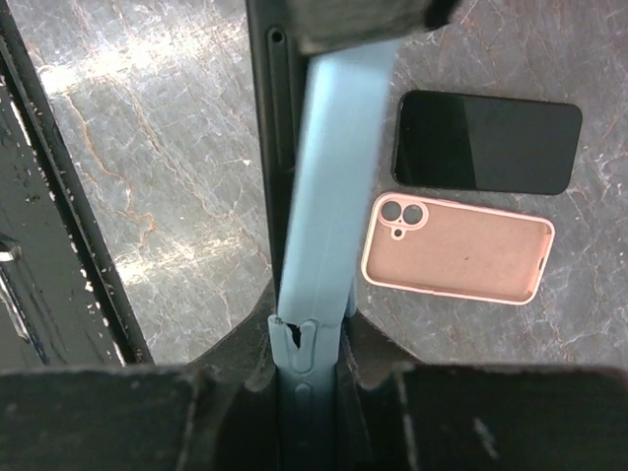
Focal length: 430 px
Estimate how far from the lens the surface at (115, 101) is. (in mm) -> 307 mm, roughly.
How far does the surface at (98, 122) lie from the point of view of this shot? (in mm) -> It's 309 mm away.
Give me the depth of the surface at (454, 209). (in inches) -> It's roughly 13.5 in from the lens.
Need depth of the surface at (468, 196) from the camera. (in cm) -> The camera is 34.3 cm from the surface at (468, 196).
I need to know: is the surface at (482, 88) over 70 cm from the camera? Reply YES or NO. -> NO
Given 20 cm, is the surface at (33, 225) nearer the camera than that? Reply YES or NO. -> NO
